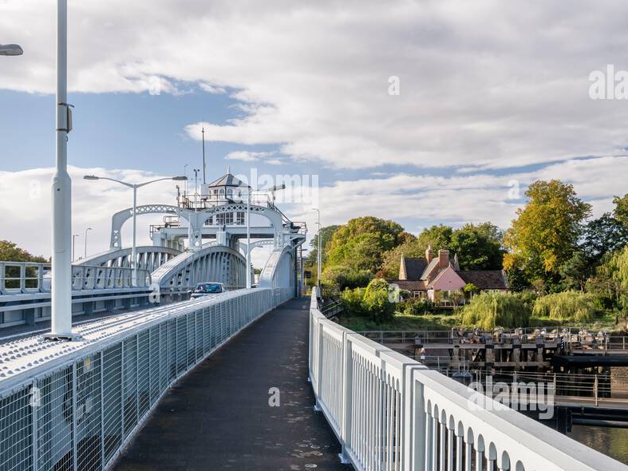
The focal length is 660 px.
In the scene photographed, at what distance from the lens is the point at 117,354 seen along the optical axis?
7238mm

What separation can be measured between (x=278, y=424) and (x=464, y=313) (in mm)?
50464

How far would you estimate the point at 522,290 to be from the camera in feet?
245

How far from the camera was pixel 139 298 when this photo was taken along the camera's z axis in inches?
1279

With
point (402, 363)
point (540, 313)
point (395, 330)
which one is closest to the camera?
point (402, 363)

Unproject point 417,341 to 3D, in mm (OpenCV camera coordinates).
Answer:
(6936, 7129, 44957)

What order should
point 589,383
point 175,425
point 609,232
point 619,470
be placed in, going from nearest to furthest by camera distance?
1. point 619,470
2. point 175,425
3. point 589,383
4. point 609,232

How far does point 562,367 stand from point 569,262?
33.9m

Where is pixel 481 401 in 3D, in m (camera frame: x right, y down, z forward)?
(0.76, 0.76, 3.06)

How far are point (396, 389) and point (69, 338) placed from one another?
386 centimetres

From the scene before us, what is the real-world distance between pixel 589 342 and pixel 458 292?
975 inches

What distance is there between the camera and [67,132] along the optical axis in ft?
25.8

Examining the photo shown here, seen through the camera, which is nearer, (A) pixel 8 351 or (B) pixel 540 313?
(A) pixel 8 351

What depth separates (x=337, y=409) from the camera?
7.56m

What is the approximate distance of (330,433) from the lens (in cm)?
815

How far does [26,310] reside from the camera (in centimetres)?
1950

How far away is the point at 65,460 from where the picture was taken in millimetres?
5140

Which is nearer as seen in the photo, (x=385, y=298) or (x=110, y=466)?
(x=110, y=466)

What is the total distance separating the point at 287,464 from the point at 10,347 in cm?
298

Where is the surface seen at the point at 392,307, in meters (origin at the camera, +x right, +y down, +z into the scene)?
(6.82, 6.30, 57.96)

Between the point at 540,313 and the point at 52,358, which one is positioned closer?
the point at 52,358

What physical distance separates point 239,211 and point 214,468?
212ft

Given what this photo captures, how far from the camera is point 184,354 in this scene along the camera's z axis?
12899 millimetres
